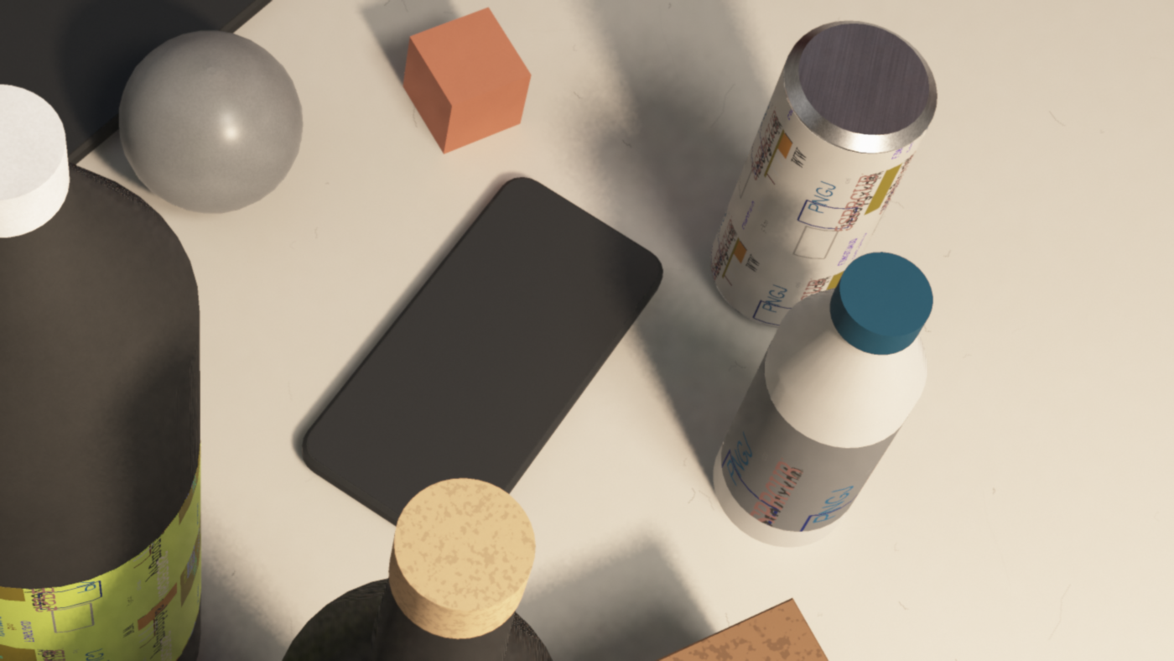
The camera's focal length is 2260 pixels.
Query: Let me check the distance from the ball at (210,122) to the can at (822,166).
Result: 0.215 metres
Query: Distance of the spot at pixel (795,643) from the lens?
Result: 0.718 metres
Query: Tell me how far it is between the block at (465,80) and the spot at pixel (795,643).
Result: 0.261 metres
